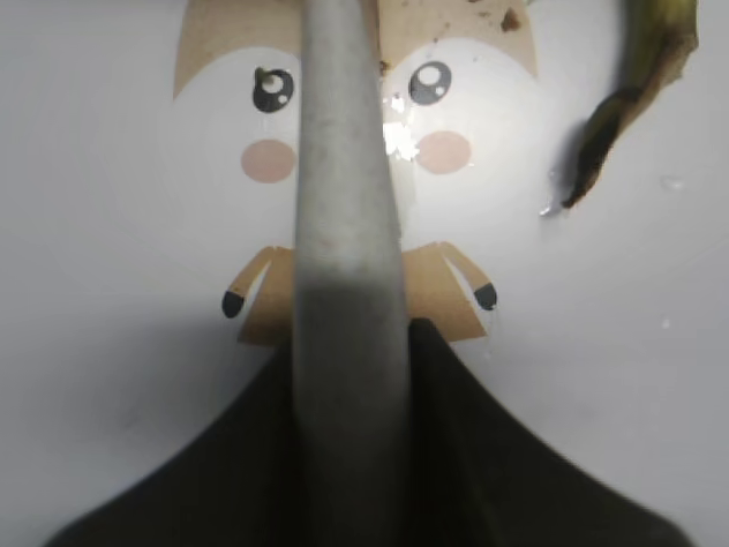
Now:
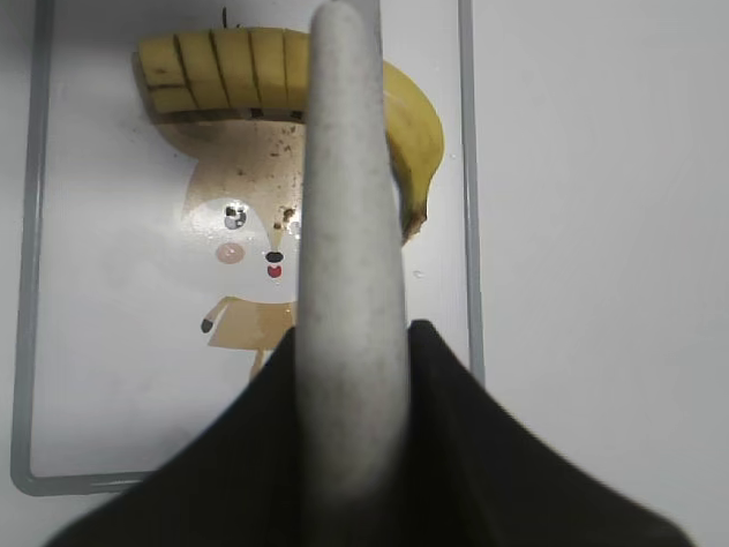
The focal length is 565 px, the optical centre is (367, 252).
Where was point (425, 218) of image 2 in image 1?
[695, 43]
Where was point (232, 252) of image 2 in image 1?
[271, 158]
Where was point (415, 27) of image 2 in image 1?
out of view
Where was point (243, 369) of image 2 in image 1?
hidden
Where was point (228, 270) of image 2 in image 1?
[268, 195]
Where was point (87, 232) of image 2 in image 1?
[14, 137]
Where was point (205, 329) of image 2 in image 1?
[231, 311]
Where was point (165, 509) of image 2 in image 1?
on the gripper
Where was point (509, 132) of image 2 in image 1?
out of view
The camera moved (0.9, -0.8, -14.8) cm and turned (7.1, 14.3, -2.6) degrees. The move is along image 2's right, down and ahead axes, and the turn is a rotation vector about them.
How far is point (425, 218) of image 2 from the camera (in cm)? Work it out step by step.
Match in image 1: (695, 43)
Lens distortion: small
Corrected for the turn = (695, 43) rotated by (-7.1, -14.3, 2.6) degrees = (526, 146)
Disparity in x = 526 - 425 = 101 px
Pixels from centre = 526 - 367 = 159 px
Depth = (focal length * move right - pixels from centre * move ahead) / disparity = (565 * 0.9 - 159 * (-14.8)) / 101 = (508.5 - (-2353.2)) / 101 = 2861.7 / 101 = 28.3 cm
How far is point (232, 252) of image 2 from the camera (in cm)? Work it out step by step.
Match in image 1: (271, 158)
Lens distortion: small
Corrected for the turn = (271, 158) rotated by (-7.1, -14.3, 2.6) degrees = (122, 217)
Disparity in x = 122 - 232 = -110 px
Pixels from centre = 122 - 367 = -245 px
Depth = (focal length * move right - pixels from centre * move ahead) / disparity = (565 * 0.9 - (-245) * (-14.8)) / (-110) = (508.5 - 3626) / (-110) = -3117.5 / (-110) = 28.3 cm
